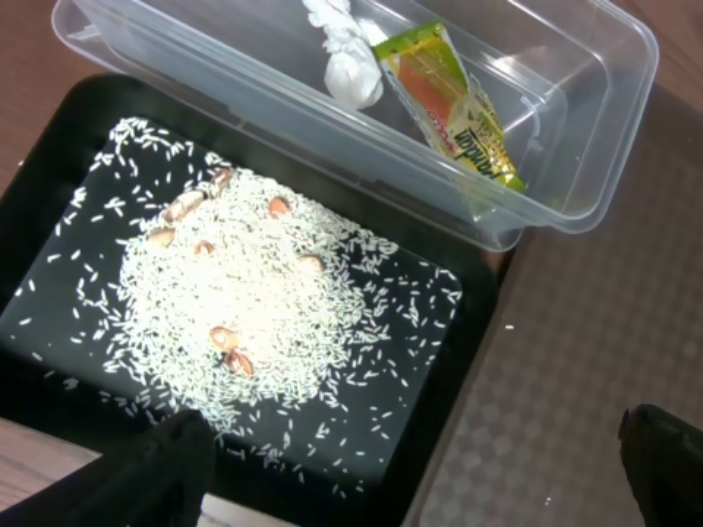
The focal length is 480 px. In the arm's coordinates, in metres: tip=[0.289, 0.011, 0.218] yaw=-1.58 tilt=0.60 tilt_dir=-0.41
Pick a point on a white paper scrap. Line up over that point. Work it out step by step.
White paper scrap: at (344, 60)
Spot straight below the gripper: (322, 346)
Error right in the image ≈ 0.006 m
Error up in the image ≈ 0.180 m
Image right, in the arm's axes = (cos(yaw), sin(yaw)) = (cos(-1.58), sin(-1.58)) = (-0.009, -1.000)
Image up, in the arm's axes = (-sin(yaw), cos(yaw)) = (1.000, -0.009)
Move = error right · image right + error up · image up = 0.006 · (-0.009, -1.000) + 0.180 · (1.000, -0.009) = (0.180, -0.008) m
Goal = tip + move = (0.289, 0.011) + (0.180, -0.008) = (0.469, 0.003) m
Length of the move = √(0.180² + (-0.008)²) = 0.180 m
Lined up already (within 0.02 m)? 0.180 ≥ 0.02, so no
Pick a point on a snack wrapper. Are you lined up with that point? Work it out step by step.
Snack wrapper: at (454, 109)
Spot straight below the gripper: (322, 346)
Error right in the image ≈ 0.084 m
Error up in the image ≈ 0.163 m
Image right, in the arm's axes = (cos(yaw), sin(yaw)) = (cos(-1.58), sin(-1.58)) = (-0.009, -1.000)
Image up, in the arm's axes = (-sin(yaw), cos(yaw)) = (1.000, -0.009)
Move = error right · image right + error up · image up = 0.084 · (-0.009, -1.000) + 0.163 · (1.000, -0.009) = (0.162, -0.085) m
Goal = tip + move = (0.289, 0.011) + (0.162, -0.085) = (0.451, -0.074) m
Length of the move = √(0.162² + (-0.085)²) = 0.183 m
Lined up (within 0.02 m)? 0.183 ≥ 0.02, so no
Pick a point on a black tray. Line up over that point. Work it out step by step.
Black tray: at (30, 278)
Spot straight below the gripper: (322, 346)
Error right in the image ≈ -0.168 m
Error up in the image ≈ 0.039 m
Image right, in the arm's axes = (cos(yaw), sin(yaw)) = (cos(-1.58), sin(-1.58)) = (-0.009, -1.000)
Image up, in the arm's axes = (-sin(yaw), cos(yaw)) = (1.000, -0.009)
Move = error right · image right + error up · image up = -0.168 · (-0.009, -1.000) + 0.039 · (1.000, -0.009) = (0.041, 0.168) m
Goal = tip + move = (0.289, 0.011) + (0.041, 0.168) = (0.330, 0.179) m
Length of the move = √(0.041² + 0.168²) = 0.173 m
Lined up already (within 0.02 m)? 0.173 ≥ 0.02, so no
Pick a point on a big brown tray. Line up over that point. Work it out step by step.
Big brown tray: at (645, 294)
Spot straight below the gripper: (322, 346)
Error right in the image ≈ 0.250 m
Error up in the image ≈ 0.038 m
Image right, in the arm's axes = (cos(yaw), sin(yaw)) = (cos(-1.58), sin(-1.58)) = (-0.009, -1.000)
Image up, in the arm's axes = (-sin(yaw), cos(yaw)) = (1.000, -0.009)
Move = error right · image right + error up · image up = 0.250 · (-0.009, -1.000) + 0.038 · (1.000, -0.009) = (0.036, -0.250) m
Goal = tip + move = (0.289, 0.011) + (0.036, -0.250) = (0.325, -0.239) m
Length of the move = √(0.036² + (-0.250)²) = 0.253 m
Lined up already (within 0.02 m)? 0.253 ≥ 0.02, so no
